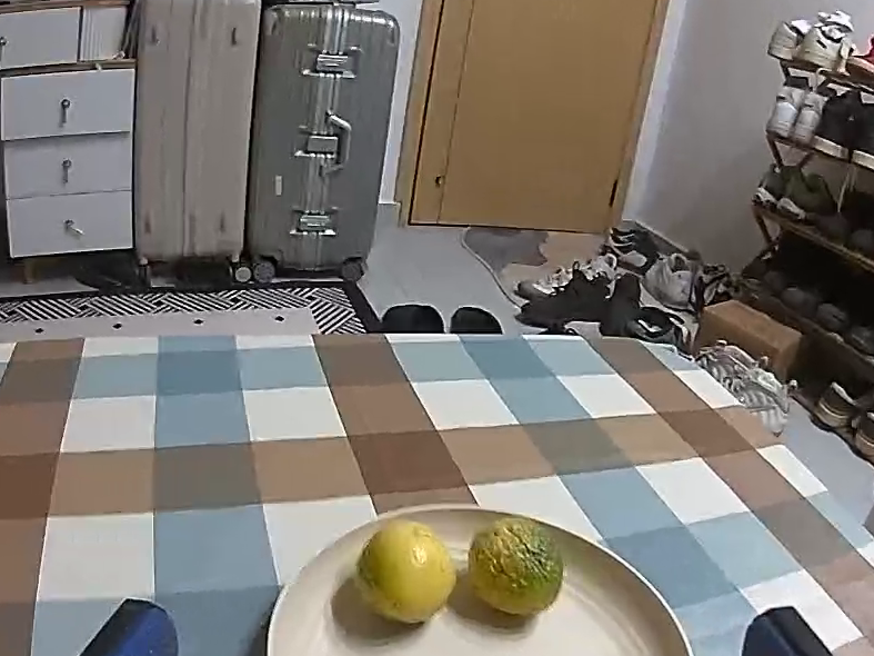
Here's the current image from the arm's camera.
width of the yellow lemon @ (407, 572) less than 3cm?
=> no
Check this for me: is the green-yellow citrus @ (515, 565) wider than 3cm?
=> yes
